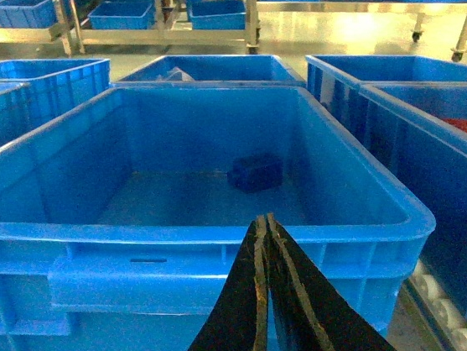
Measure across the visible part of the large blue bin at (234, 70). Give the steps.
Actual span ≈ 34.1 cm
Edge pixels: (137, 69), (294, 71)
Span in pixels = √((294 − 137)² + (71 − 69)²) = 157 px
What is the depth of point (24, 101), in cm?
59.6
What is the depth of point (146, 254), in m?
0.177
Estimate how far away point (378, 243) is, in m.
0.176
